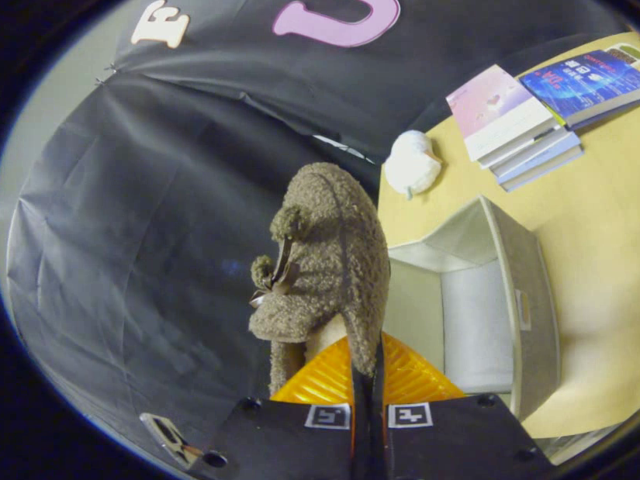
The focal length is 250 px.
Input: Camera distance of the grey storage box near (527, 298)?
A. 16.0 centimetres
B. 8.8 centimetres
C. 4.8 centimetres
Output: A
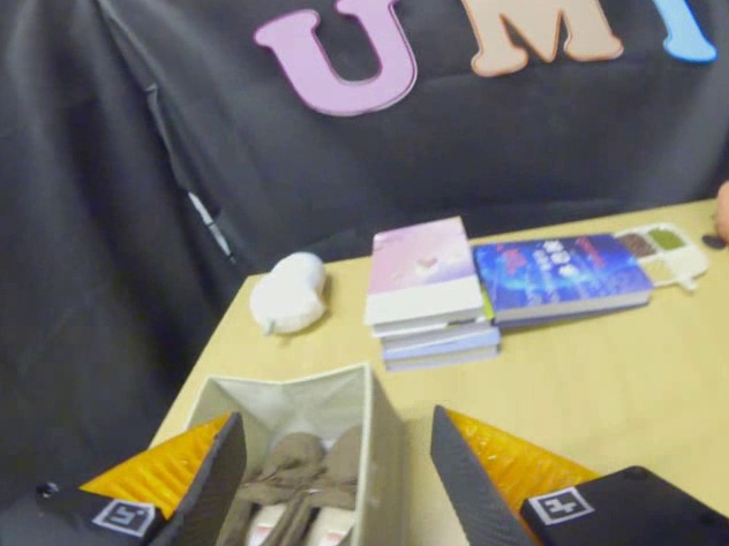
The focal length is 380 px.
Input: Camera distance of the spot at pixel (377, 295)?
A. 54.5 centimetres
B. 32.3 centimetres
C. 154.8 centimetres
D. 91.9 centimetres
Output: A
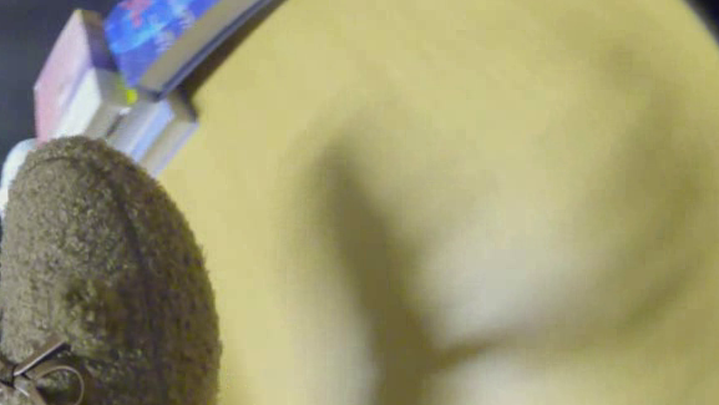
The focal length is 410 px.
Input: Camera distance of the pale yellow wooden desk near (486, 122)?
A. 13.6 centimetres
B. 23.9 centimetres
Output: B
